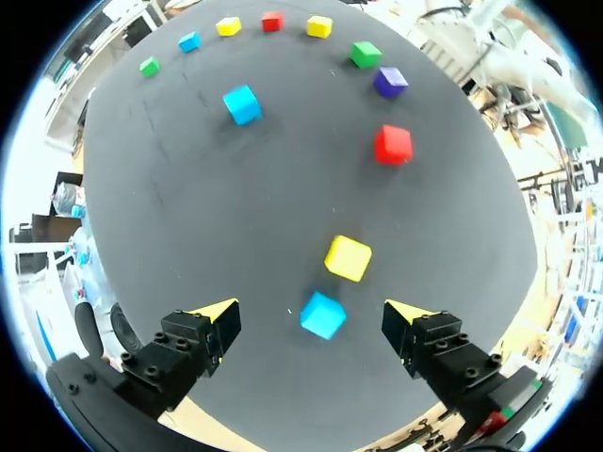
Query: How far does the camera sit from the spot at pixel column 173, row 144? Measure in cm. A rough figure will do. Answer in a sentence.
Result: The distance from the camera to the spot at pixel column 173, row 144 is 19 cm.
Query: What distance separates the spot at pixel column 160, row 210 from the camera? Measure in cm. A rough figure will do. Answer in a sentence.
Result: The camera sees the spot at pixel column 160, row 210 at a depth of 19 cm.
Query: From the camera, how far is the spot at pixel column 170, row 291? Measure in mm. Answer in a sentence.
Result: The spot at pixel column 170, row 291 appears at a camera distance of 188 mm.
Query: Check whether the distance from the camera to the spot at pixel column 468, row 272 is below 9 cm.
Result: No.
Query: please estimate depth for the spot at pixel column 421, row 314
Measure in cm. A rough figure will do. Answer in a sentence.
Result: The estimated depth of the spot at pixel column 421, row 314 from the camera is 8 cm.
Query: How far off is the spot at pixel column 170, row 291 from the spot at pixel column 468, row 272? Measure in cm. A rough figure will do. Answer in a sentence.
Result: Going straight from the spot at pixel column 468, row 272 to the spot at pixel column 170, row 291 covers 38 cm.
